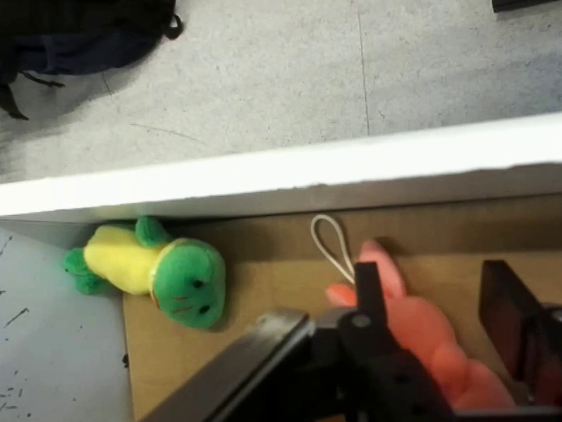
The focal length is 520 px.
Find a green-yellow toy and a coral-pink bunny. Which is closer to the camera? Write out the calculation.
Green-yellow toy: at (132, 257), depth ~ 22.5 cm
Coral-pink bunny: at (432, 329), depth ~ 18.6 cm
Compare the depths: 18.6 < 22.5
Closer: coral-pink bunny
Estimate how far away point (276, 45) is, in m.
0.793
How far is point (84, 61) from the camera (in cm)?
83.7
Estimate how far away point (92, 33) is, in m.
0.811
